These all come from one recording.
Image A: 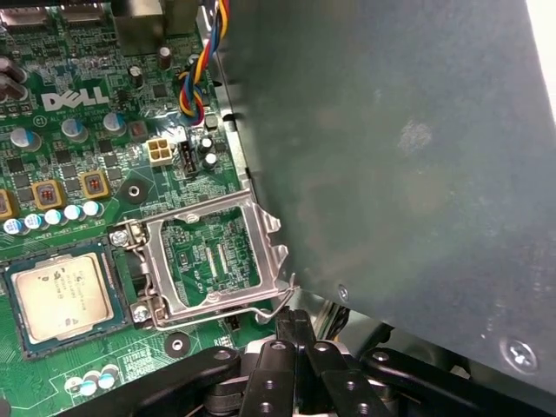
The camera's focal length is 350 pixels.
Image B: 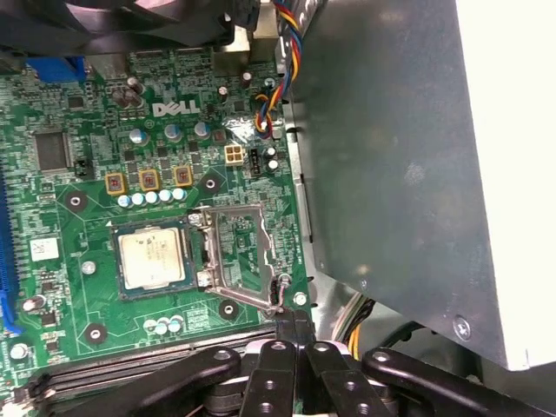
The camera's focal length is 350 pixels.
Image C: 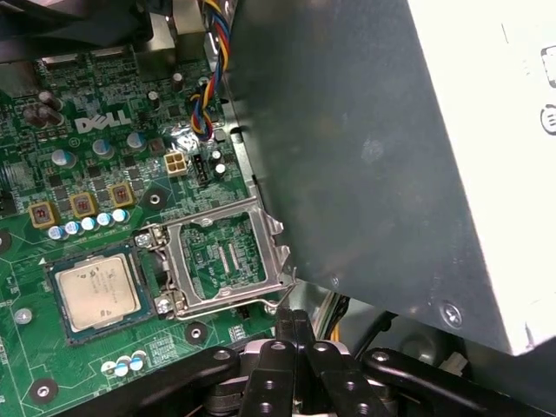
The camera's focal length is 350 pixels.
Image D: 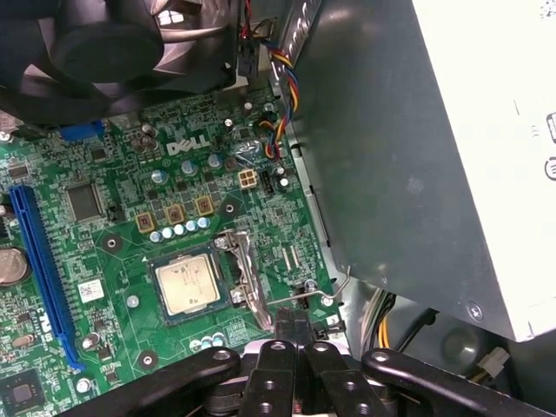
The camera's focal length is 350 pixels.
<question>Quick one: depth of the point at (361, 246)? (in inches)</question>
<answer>The camera is separated from the point at (361, 246) by 7.1 inches.</answer>
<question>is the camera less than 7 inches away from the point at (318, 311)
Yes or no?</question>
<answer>No.</answer>
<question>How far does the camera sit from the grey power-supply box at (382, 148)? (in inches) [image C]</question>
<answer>The camera sees the grey power-supply box at (382, 148) at a depth of 3.3 inches.</answer>
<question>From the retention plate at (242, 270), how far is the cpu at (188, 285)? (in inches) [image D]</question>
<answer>distance from the retention plate at (242, 270) to the cpu at (188, 285) is roughly 1.4 inches</answer>
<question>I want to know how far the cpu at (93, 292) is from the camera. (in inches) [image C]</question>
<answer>Relative to the camera, the cpu at (93, 292) sits at a depth of 6.6 inches.</answer>
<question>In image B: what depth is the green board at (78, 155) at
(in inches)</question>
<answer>The green board at (78, 155) appears at a camera distance of 7.6 inches.</answer>
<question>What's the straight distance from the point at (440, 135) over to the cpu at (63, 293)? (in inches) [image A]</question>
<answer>From the point at (440, 135) to the cpu at (63, 293) it is 6.0 inches.</answer>
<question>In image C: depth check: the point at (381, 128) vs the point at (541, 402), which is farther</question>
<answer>For the point at (381, 128) versus the point at (541, 402), the deeper object is the point at (541, 402).</answer>
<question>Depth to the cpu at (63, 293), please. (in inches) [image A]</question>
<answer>The camera sees the cpu at (63, 293) at a depth of 5.7 inches.</answer>
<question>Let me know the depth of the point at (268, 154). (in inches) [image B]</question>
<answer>Judging by eye, the point at (268, 154) is 7.8 inches from the camera.</answer>
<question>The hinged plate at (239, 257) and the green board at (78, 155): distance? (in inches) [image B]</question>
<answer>The green board at (78, 155) lies at a distance from the hinged plate at (239, 257) of about 4.2 inches.</answer>
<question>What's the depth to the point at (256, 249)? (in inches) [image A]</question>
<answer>Along the camera's viewing axis, the point at (256, 249) is 6.6 inches out.</answer>
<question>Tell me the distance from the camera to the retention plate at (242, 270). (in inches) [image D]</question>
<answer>The retention plate at (242, 270) lies at roughly 8.6 inches from the camera.</answer>
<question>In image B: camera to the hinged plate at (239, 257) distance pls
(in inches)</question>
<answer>The camera is separated from the hinged plate at (239, 257) by 8.1 inches.</answer>
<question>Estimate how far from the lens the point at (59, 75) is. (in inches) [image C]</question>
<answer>The depth of the point at (59, 75) is 6.9 inches.</answer>
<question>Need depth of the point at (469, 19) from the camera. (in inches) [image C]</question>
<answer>Judging by eye, the point at (469, 19) is 2.6 inches from the camera.</answer>
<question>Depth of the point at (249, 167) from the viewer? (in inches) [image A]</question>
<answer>The range from the camera to the point at (249, 167) is 7.2 inches.</answer>
